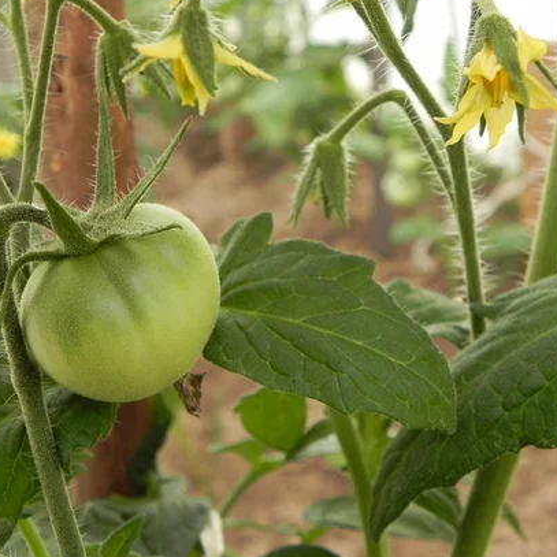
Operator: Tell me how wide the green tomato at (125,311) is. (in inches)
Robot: 1.8 inches
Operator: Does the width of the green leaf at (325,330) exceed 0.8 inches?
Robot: Yes
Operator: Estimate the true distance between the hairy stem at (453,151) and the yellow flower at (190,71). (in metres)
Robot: 0.083 metres
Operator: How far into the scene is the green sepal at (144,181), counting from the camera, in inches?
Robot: 13.2 inches
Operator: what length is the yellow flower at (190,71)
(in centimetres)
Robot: 3.3 centimetres
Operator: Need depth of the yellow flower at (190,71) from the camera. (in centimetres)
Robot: 33.5 centimetres
